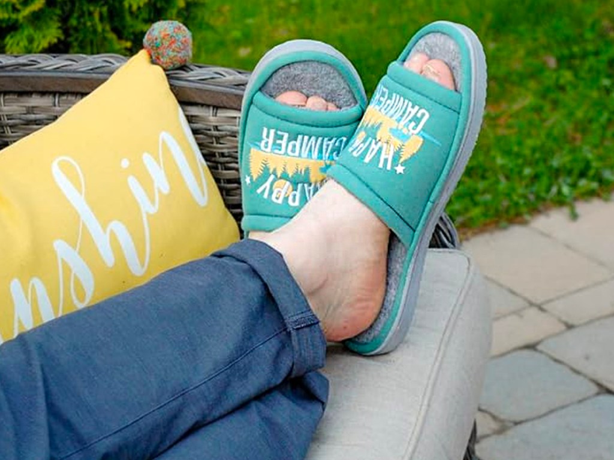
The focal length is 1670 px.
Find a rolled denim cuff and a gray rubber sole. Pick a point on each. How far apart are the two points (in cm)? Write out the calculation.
Rolled denim cuff: pixel (285, 303), depth ≈ 128.0 cm
Gray rubber sole: pixel (444, 195), depth ≈ 138.8 cm
Offset in the image plane ≈ 15.5 cm
Depth offset = 138.8 − 128.0 = 10.8 cm
Distance = √(offset in the image plane² + depth offset²) = √(15.5² + 10.8²) = 18.9 cm
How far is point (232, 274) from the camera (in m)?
1.278
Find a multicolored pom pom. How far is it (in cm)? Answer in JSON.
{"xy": [169, 44], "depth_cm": 153.3}
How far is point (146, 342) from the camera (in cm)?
122.6
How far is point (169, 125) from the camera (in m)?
1.486
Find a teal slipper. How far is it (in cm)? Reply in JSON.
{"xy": [414, 163], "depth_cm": 137.2}
